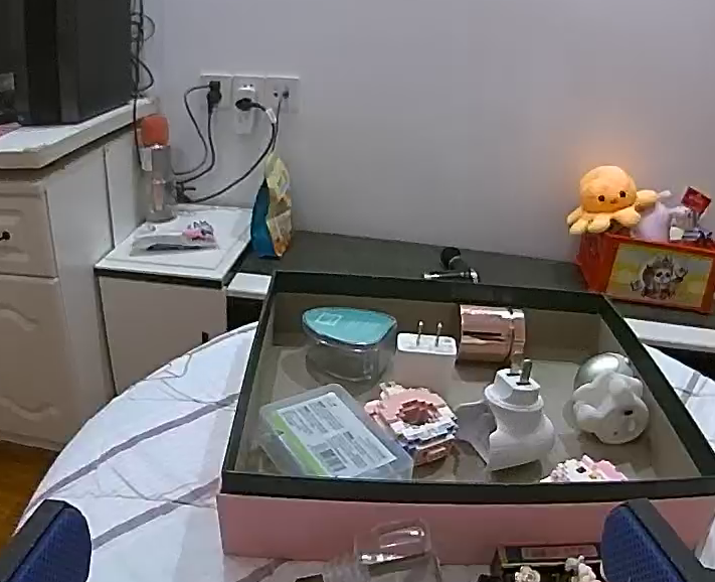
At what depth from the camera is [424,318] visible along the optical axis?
504mm

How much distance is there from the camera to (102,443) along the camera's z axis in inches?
14.64

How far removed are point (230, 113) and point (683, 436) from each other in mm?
1341

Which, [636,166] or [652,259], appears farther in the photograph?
[636,166]

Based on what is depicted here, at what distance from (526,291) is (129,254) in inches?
40.77

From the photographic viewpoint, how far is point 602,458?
39.1 cm

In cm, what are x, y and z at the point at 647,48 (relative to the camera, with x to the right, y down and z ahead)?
(69.9, -59.0, 130.2)

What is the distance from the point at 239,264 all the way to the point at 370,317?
93.4 centimetres

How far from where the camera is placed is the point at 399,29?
1.358 metres

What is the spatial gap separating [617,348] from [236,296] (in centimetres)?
93.1

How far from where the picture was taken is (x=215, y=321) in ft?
4.236

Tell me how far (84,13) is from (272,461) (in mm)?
1175

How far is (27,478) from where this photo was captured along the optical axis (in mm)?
1234

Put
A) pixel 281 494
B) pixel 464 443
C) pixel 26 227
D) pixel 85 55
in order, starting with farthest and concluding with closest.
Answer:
pixel 85 55 > pixel 26 227 > pixel 464 443 > pixel 281 494

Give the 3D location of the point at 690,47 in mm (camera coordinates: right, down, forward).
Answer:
(816, -605, 1282)

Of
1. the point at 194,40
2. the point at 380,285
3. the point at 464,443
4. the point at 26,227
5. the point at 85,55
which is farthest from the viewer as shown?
the point at 194,40

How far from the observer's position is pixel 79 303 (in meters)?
1.220

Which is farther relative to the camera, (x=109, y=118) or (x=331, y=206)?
(x=331, y=206)

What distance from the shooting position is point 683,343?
1198mm

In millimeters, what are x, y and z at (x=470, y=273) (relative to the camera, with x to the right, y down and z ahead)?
(247, -40, 1347)

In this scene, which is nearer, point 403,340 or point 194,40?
point 403,340

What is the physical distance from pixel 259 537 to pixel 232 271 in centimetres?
103.9

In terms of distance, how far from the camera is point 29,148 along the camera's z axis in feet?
3.288
